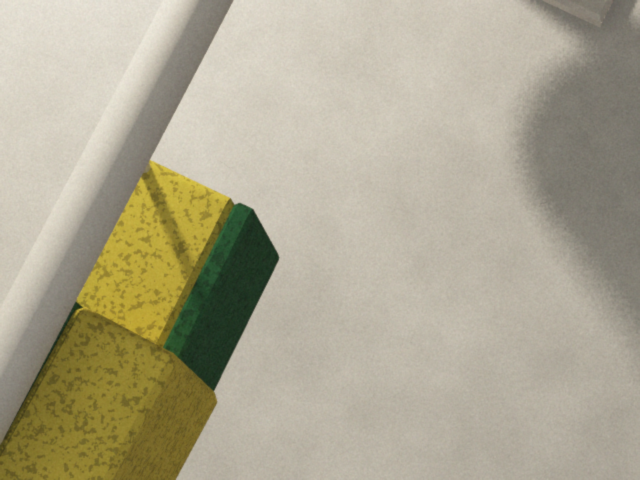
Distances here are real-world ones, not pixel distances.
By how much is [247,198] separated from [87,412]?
0.32 meters

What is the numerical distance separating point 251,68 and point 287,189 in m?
0.05

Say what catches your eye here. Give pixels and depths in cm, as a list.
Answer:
- sponge [183, 270]: 59.1 cm

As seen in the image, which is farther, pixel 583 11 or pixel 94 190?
pixel 583 11

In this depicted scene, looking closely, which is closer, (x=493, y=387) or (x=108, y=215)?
(x=108, y=215)

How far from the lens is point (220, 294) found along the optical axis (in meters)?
0.60

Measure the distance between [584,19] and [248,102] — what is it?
14.1 cm

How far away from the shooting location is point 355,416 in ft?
2.81

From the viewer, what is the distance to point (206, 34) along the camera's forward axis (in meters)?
0.56

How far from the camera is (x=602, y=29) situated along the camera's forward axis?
875mm

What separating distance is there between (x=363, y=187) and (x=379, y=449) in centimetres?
10.6

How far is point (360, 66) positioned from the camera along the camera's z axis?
2.884ft

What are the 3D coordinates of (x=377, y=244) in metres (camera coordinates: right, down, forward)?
(0.023, 0.002, 0.867)

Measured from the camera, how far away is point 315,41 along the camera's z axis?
882mm

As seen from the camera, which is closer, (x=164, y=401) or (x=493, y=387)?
(x=164, y=401)

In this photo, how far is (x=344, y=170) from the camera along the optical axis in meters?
0.87

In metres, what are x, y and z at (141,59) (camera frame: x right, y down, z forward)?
(-0.046, -0.047, 0.558)

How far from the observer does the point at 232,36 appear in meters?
0.89
